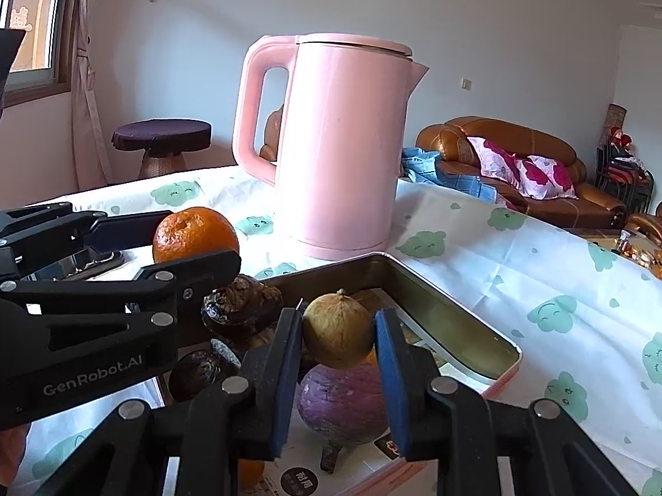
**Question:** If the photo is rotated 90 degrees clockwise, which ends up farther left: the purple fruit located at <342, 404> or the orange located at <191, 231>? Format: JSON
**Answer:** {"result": "the purple fruit"}

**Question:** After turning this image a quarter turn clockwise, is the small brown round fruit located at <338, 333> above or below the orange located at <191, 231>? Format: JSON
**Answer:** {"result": "below"}

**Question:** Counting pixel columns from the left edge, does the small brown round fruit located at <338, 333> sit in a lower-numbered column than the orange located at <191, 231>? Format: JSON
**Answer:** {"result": "no"}

